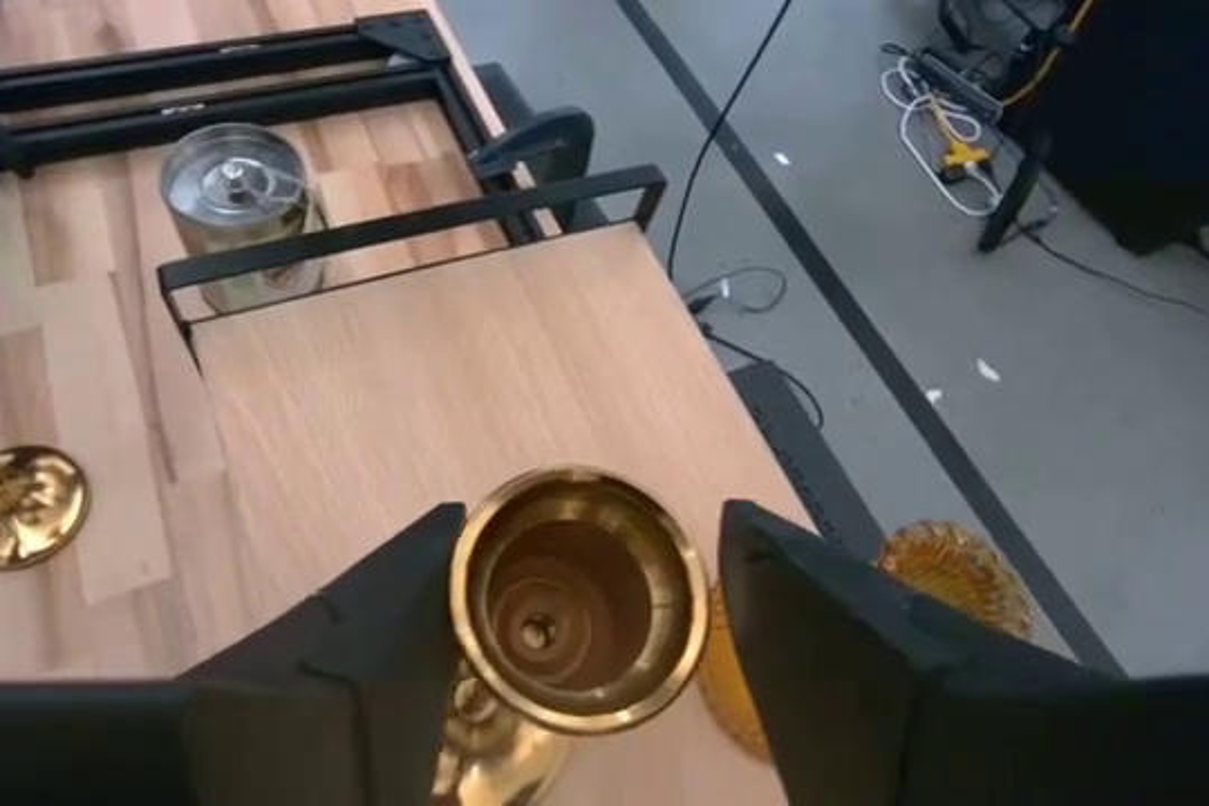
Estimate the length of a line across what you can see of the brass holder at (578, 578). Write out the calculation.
Real span ≈ 2.9 cm
Edges: (455, 630), (698, 650)
Apparent span = √((698 - 455)² + (650 - 630)²) = 244 px
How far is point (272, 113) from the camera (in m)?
0.524
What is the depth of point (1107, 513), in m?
1.479
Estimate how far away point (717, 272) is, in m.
1.653
